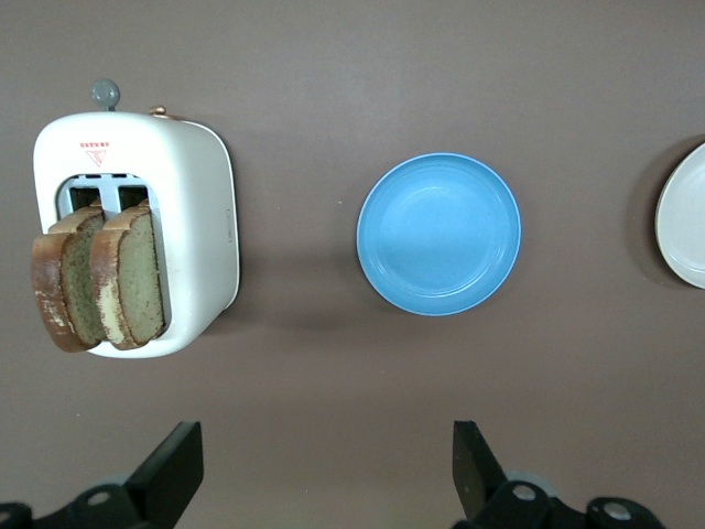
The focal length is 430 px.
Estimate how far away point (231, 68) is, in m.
0.485
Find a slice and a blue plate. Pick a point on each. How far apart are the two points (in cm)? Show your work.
Slice: at (62, 250), depth: about 30.9 cm
Blue plate: at (438, 225), depth: about 52.8 cm
Offset across the image: about 31.9 cm
Depth offset = 52.8 - 30.9 = 21.9 cm
Total distance = sqrt(offset across the image^2 + depth offset^2) = sqrt(31.9^2 + 21.9^2) = 38.7 cm
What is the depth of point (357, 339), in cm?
56.7
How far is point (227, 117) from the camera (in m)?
0.497
